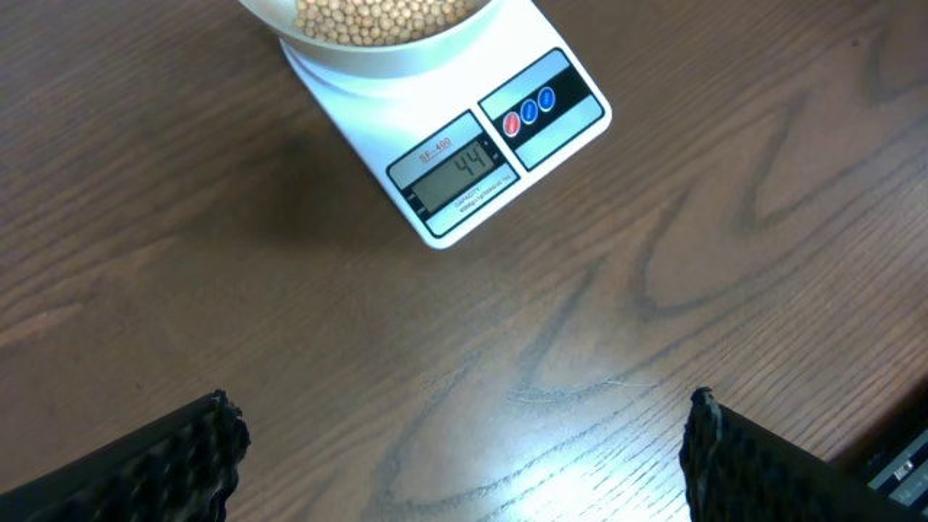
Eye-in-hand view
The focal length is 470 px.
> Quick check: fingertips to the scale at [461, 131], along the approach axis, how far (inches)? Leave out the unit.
9.2
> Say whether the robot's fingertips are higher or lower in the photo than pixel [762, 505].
higher
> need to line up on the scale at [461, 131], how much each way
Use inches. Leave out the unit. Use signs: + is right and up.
[-0.1, 0.6]
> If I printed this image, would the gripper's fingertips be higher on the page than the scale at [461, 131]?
no
